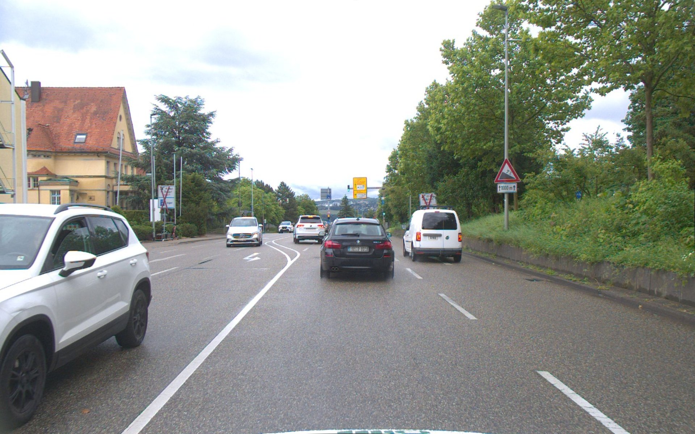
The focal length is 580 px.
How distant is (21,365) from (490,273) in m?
13.7

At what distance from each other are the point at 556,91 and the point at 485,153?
17.6 ft

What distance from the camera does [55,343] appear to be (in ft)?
15.5

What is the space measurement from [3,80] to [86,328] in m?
48.1

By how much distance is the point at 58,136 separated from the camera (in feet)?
217

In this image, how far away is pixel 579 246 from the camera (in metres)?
14.3

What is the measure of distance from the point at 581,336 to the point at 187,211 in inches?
1970

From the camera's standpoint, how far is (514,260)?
65.1 ft

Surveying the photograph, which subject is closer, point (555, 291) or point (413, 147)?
point (555, 291)

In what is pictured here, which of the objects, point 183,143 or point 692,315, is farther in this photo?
point 183,143

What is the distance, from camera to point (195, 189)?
55638 mm

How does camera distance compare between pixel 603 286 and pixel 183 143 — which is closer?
pixel 603 286

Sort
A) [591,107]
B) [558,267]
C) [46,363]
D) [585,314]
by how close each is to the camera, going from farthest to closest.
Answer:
[591,107]
[558,267]
[585,314]
[46,363]

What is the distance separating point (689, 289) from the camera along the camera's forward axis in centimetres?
992

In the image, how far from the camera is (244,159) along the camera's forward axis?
6863 cm

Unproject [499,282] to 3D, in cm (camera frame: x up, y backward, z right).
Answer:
(-159, -1412, 354)

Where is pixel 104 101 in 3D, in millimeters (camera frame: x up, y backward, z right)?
(12630, -69187, -29388)

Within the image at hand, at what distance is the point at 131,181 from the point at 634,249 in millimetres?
58196

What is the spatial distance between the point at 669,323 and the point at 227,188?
59.1m

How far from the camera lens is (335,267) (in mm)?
13204

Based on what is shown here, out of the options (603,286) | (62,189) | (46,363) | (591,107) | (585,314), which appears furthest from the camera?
(62,189)

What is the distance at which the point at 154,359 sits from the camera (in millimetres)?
6297

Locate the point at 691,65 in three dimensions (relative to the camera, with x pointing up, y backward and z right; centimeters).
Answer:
(439, -1818, 1054)
